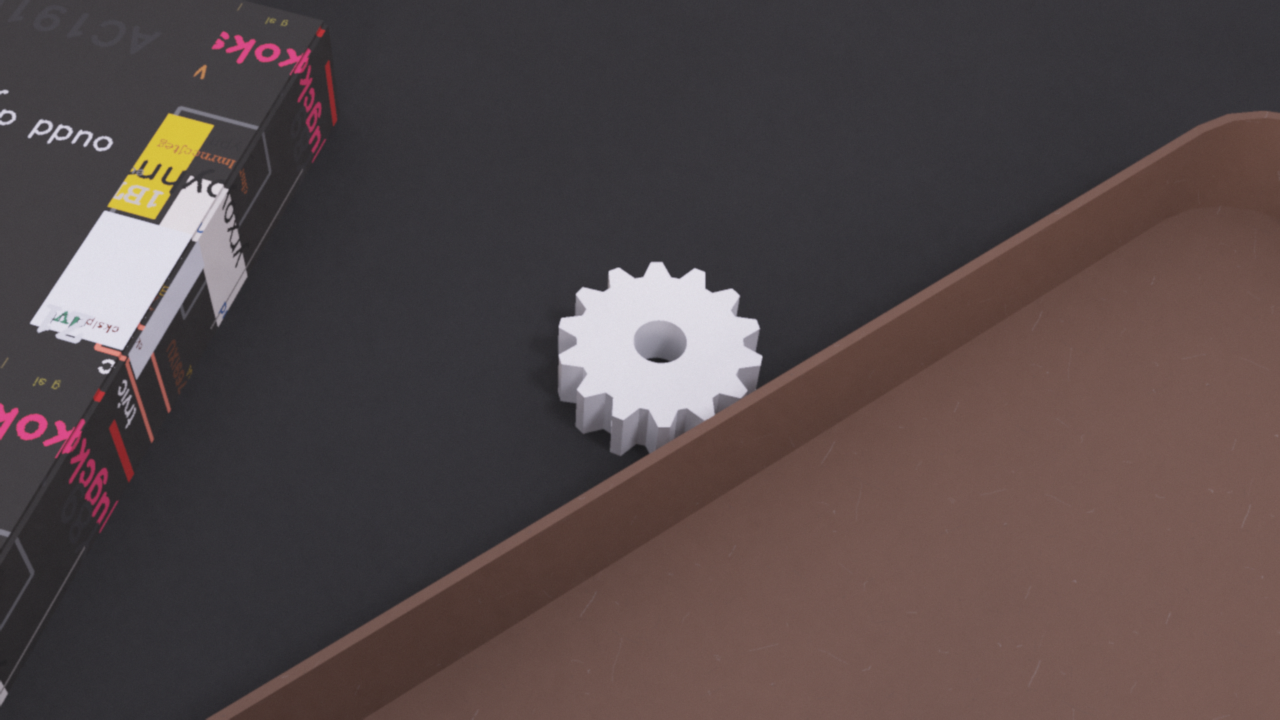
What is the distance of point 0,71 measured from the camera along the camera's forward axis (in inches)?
13.74

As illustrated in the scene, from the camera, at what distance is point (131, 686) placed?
0.987 ft

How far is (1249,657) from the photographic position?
1.025 feet

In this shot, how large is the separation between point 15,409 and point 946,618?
0.569ft

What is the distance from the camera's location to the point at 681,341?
1.119 feet

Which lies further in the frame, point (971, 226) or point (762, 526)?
point (971, 226)

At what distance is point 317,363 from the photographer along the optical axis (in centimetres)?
34.4

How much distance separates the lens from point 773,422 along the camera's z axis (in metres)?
0.32

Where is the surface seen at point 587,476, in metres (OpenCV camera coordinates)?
(-0.010, 0.023, 0.332)

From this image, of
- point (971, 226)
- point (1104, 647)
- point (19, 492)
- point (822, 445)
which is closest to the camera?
point (19, 492)

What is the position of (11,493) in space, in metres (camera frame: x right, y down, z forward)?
(-0.108, 0.023, 0.290)

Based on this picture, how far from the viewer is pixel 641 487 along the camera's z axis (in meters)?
0.30

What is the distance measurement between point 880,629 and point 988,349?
7.1 cm

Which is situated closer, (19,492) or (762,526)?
(19,492)

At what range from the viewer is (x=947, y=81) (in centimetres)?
40.3

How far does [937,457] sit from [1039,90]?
11.3 centimetres
